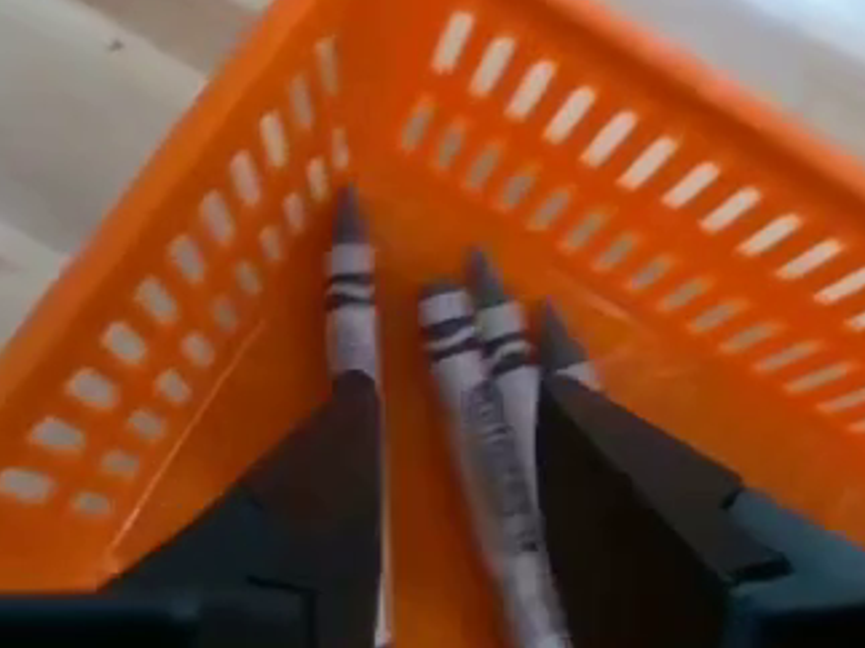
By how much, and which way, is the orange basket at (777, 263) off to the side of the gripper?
Right: 49 millimetres.
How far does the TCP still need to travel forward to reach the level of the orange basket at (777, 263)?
About 30 millimetres.
